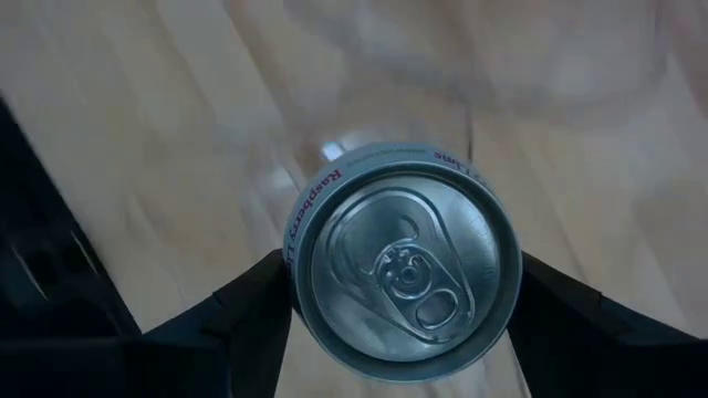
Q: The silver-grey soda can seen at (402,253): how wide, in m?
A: roughly 0.053 meters
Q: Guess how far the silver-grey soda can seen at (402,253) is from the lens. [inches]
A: Roughly 3.3 inches from the viewpoint.
